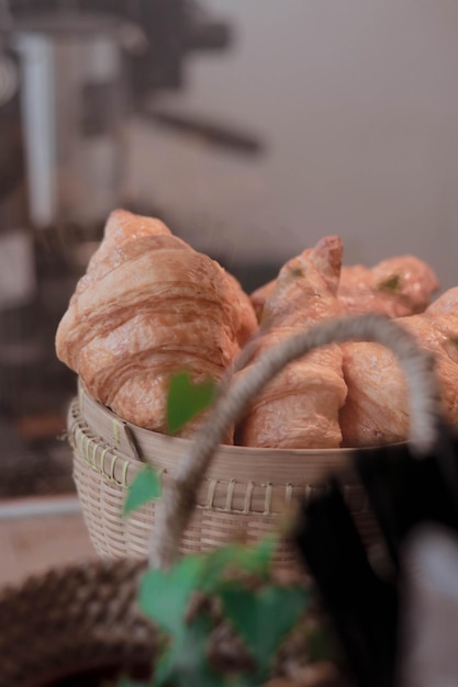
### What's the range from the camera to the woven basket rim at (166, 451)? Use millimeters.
Roughly 682 millimeters

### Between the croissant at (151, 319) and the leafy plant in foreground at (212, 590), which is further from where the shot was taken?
The croissant

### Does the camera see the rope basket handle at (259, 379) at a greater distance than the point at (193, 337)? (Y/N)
N

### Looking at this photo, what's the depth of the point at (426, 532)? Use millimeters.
Roughly 490 millimeters

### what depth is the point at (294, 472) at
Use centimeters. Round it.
Roughly 66 centimeters

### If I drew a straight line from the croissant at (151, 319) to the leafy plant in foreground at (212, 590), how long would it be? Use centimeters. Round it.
Roughly 25 centimeters

